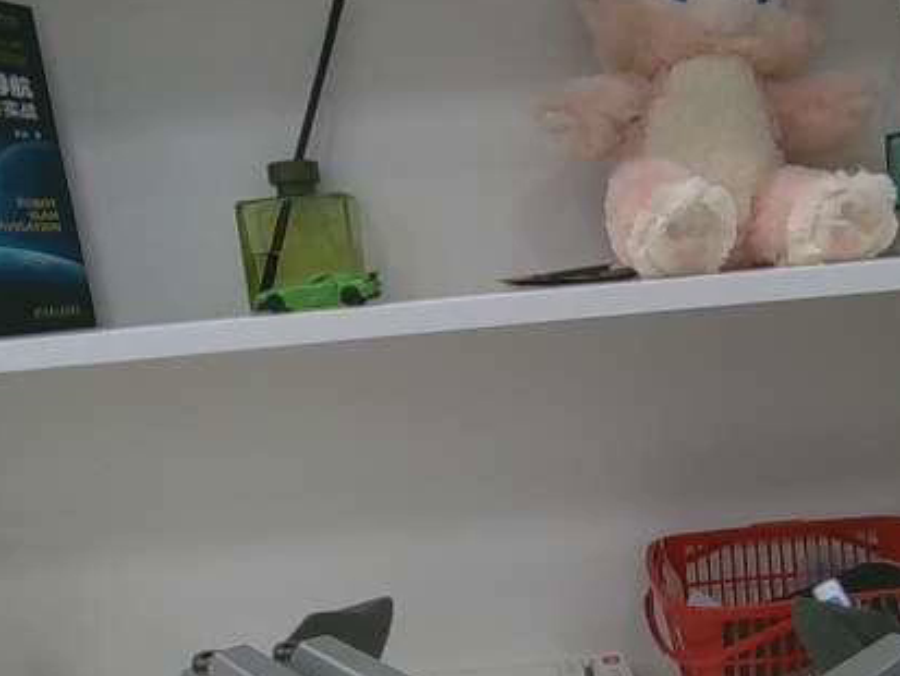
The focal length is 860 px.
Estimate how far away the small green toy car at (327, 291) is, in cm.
54.8
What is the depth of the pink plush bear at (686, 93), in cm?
61.5
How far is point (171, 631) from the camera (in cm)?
77.7
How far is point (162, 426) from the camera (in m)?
0.74
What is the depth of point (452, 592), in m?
0.77
